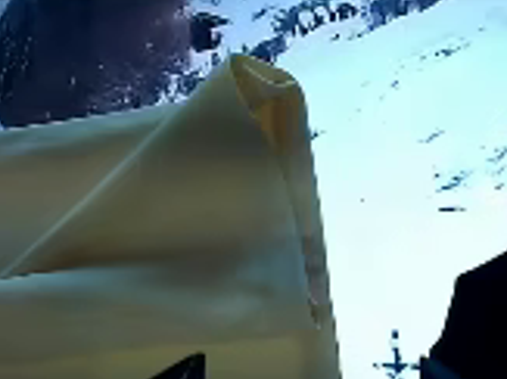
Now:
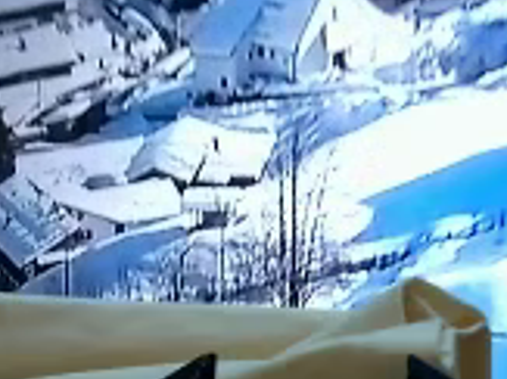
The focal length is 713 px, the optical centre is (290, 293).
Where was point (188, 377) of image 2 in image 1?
on the gripper
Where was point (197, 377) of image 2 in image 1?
on the gripper
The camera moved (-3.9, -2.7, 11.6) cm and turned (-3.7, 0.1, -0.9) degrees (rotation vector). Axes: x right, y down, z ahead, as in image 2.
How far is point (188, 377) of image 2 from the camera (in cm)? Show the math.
In image 1: it moves with the camera, so can't triangulate
Depth by eye ≈ 15.1 cm
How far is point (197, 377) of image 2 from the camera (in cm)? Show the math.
In image 1: it moves with the camera, so can't triangulate
Depth by eye ≈ 15.1 cm
